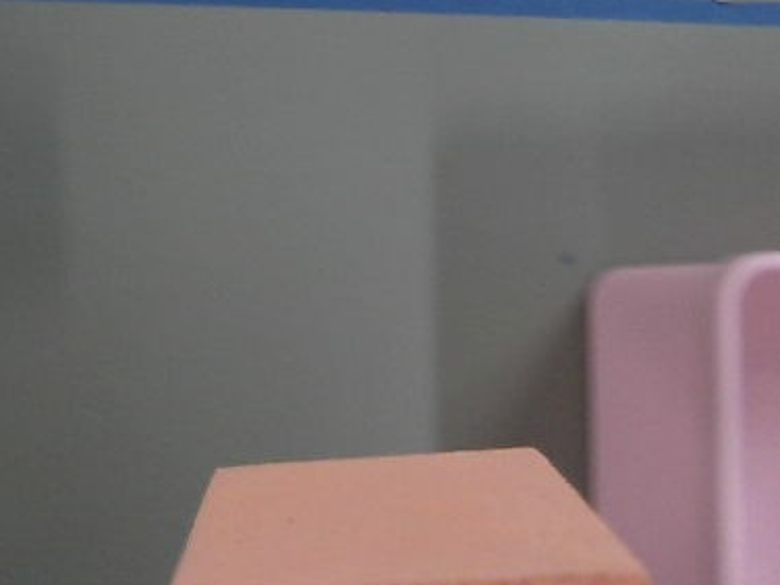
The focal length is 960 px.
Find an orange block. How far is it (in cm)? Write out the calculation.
Pixel: (469, 550)
Edges: (187, 548), (625, 548)
Size in the image = 625 - 187 = 438 px
Physical size ≈ 6.2 cm
Distance from the camera = focal length × physical size / size in the image = 960 × 6.2 / 438 = 13.6 cm
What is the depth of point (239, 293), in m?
0.341
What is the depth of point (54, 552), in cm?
33.0
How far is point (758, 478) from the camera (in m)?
0.367
